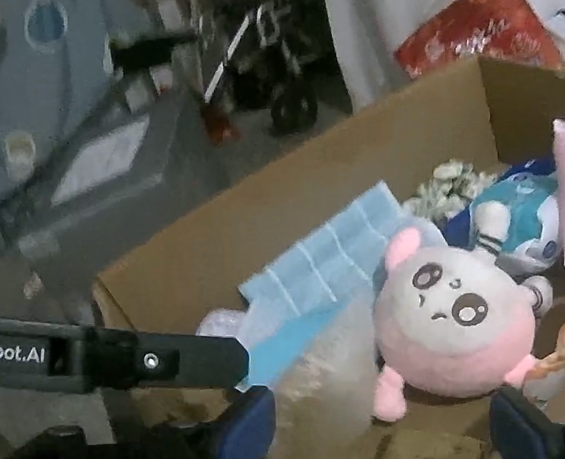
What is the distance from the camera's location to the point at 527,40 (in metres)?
1.320

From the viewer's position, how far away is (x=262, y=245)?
376 mm

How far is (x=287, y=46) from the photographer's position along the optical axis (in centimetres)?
191.8

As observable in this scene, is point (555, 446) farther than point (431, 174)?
No

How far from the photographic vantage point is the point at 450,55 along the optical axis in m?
1.408

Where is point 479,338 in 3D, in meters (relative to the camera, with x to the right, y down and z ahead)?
(0.104, 0.058, 0.269)

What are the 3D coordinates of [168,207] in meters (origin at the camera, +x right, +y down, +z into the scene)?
(-0.224, -0.045, 1.044)

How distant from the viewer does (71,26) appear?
226.6 cm

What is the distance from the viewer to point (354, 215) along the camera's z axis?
396 millimetres

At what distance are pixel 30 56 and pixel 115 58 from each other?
517mm

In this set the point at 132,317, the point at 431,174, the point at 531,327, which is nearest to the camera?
the point at 531,327

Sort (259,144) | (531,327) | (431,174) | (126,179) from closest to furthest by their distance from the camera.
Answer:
(531,327), (431,174), (126,179), (259,144)

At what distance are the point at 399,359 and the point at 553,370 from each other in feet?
0.287

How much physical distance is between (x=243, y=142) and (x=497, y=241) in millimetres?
1833

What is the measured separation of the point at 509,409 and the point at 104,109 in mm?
2621

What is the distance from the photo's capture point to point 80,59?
2.341 m

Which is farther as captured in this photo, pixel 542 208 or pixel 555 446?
pixel 542 208

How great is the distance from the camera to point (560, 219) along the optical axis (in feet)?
1.028

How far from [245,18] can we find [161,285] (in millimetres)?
1637

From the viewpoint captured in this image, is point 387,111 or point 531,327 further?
point 387,111

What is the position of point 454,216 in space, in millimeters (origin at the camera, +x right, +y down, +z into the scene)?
(131, -11, 399)

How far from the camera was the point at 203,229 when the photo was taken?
0.361 m

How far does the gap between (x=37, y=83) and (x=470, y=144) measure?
231.9 centimetres
